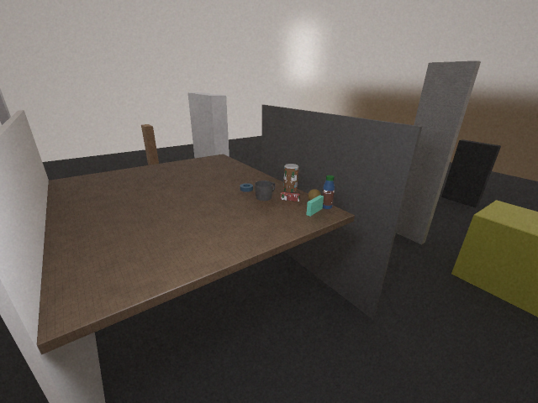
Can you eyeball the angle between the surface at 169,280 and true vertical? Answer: 90°.
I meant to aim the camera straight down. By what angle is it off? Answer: 65°.
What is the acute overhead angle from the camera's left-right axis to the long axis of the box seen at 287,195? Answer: 12°.
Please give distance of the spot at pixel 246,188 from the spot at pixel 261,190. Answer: 12.9 cm.
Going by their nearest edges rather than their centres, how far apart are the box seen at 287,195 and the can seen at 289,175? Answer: 5.9 cm.
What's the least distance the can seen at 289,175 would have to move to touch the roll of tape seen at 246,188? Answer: 14.3 cm.
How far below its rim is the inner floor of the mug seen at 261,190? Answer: 6.2 cm.
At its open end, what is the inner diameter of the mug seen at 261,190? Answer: 7.5 cm.
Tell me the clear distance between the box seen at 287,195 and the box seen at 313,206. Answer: 9.3 cm.
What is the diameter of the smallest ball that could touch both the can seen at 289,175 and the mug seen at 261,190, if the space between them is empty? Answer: 4.8 cm.
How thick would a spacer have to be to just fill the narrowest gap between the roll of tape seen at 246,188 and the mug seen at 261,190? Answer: 5.8 cm.
